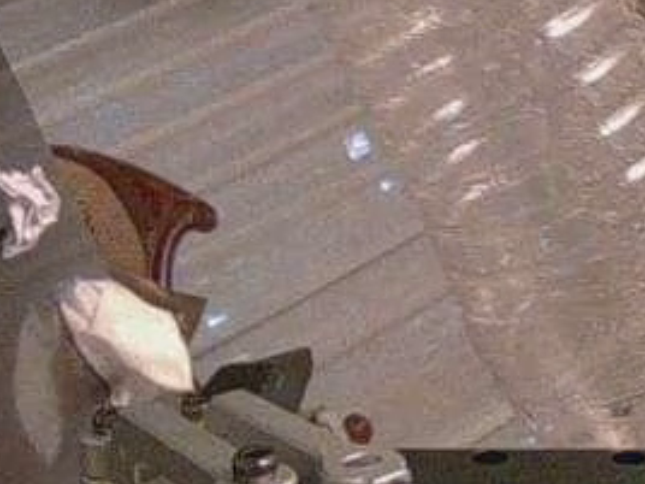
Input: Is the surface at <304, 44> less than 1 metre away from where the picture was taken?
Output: no
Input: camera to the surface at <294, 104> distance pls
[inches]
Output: 112.2 inches
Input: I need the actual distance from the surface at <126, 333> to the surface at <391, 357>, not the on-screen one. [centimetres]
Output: 217.0 centimetres
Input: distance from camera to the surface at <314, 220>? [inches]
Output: 109.0 inches
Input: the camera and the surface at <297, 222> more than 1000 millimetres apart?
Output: yes
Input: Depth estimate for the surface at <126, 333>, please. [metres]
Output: 0.537 metres
